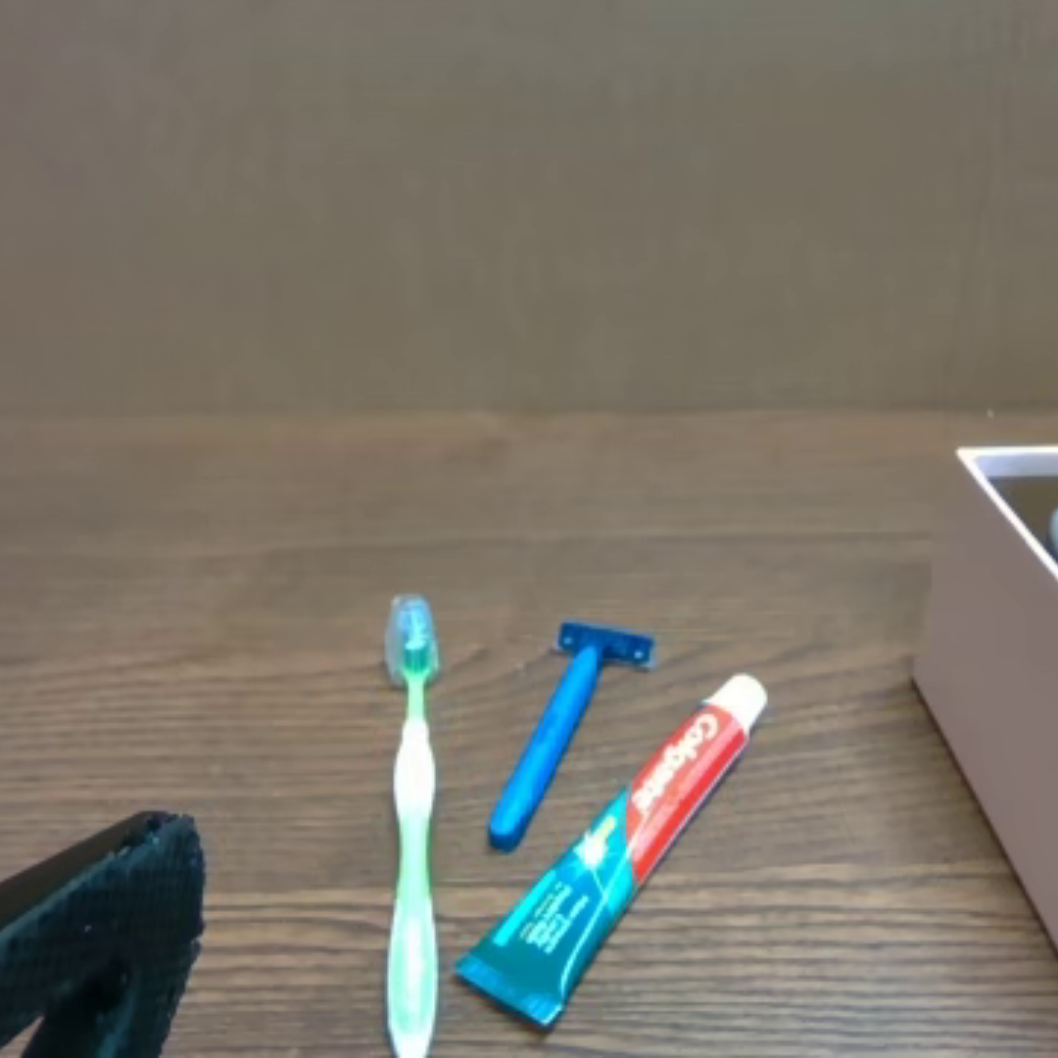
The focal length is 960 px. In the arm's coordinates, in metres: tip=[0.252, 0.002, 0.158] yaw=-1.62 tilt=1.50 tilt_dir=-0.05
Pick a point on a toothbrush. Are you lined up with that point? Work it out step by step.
Toothbrush: pixel (409, 656)
Where the gripper would land if lowered vertically: below the picture
Error right in the picture ≈ -0.090 m
Error up in the picture ≈ 0.232 m
Picture right, in the arm's axes = (cos(yaw), sin(yaw)) = (cos(-1.62), sin(-1.62)) = (-0.049, -0.999)
Picture up, in the arm's axes = (-sin(yaw), cos(yaw)) = (0.999, -0.049)
Move = error right × picture right + error up × picture up = -0.090 × (-0.049, -0.999) + 0.232 × (0.999, -0.049) = (0.236, 0.079) m
Goal = tip + move = (0.252, 0.002) + (0.236, 0.079) = (0.488, 0.081) m
Length of the move = √(0.236² + 0.079²) = 0.249 m
Lined up (within 0.02 m)? 0.249 ≥ 0.02, so no
